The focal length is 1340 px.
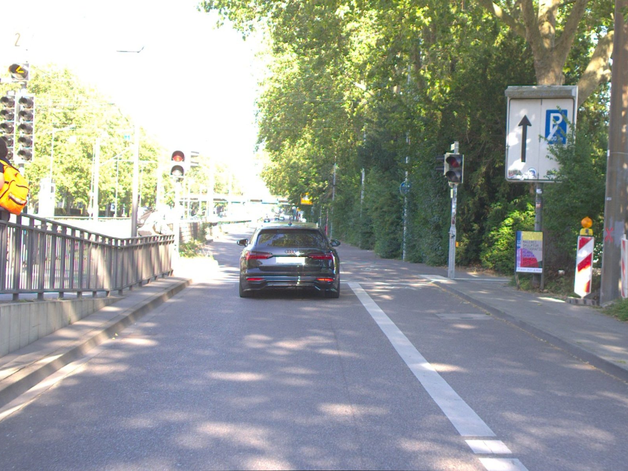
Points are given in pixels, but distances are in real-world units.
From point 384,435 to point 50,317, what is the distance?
6037 mm

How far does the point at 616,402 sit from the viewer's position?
11955mm

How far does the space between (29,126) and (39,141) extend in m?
0.37

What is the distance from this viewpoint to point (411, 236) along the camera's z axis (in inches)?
2145

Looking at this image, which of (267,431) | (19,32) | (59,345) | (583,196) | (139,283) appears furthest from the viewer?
(19,32)

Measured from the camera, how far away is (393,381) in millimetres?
13350

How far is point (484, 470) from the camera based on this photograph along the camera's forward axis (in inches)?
339

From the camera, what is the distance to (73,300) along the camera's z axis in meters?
17.1

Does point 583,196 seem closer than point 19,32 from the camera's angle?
Yes

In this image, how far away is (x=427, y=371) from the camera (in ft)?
46.8

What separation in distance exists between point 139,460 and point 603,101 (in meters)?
26.4

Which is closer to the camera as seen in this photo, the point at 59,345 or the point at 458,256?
the point at 59,345

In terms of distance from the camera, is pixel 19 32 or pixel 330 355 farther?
pixel 19 32

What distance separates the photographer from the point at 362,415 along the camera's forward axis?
429 inches

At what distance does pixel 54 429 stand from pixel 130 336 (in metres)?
7.71

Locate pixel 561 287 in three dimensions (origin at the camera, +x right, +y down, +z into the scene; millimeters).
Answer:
(5314, 1100, 28887)

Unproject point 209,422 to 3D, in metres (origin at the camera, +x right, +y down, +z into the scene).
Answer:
(-0.81, 1.45, 10.48)

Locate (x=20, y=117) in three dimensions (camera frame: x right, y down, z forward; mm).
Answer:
(-6085, -2419, 27872)

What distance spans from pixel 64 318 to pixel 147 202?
10.7 m

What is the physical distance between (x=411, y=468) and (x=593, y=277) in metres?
16.8

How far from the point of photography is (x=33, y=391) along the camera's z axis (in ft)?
38.5

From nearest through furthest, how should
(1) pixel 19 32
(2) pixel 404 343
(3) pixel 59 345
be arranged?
(3) pixel 59 345
(2) pixel 404 343
(1) pixel 19 32

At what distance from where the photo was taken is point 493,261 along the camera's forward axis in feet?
128
